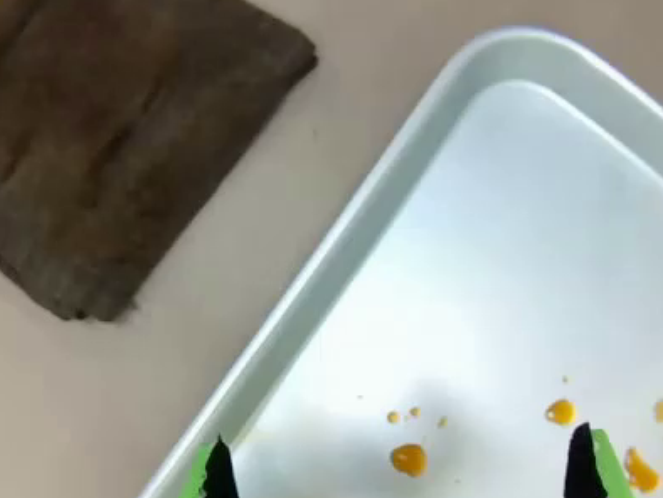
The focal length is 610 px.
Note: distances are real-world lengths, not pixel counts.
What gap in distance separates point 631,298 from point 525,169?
7.6 cm

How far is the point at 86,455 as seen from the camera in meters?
0.230

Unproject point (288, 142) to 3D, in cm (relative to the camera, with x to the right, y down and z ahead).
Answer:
(-1.8, -4.6, 26.1)

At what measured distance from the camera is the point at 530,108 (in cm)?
27.2

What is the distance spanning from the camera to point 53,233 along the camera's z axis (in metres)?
0.235

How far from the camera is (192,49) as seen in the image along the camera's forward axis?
0.259 meters

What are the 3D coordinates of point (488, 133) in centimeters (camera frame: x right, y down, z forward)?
(7.1, -5.2, 26.8)

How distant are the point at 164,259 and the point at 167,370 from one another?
0.046 metres

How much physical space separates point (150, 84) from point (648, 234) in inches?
9.31

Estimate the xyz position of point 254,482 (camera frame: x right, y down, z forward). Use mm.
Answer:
(-30, 93, 231)

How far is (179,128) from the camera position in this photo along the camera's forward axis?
0.250m

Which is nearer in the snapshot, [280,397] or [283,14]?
[280,397]

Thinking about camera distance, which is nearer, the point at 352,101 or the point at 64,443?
the point at 64,443

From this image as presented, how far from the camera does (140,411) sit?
0.772 ft

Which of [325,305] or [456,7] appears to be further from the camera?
[456,7]

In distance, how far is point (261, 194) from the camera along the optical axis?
256mm

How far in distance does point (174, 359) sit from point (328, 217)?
0.284 ft

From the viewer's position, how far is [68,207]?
0.238m

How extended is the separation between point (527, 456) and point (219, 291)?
0.481ft

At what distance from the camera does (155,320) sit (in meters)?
0.243

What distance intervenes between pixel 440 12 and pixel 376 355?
165mm
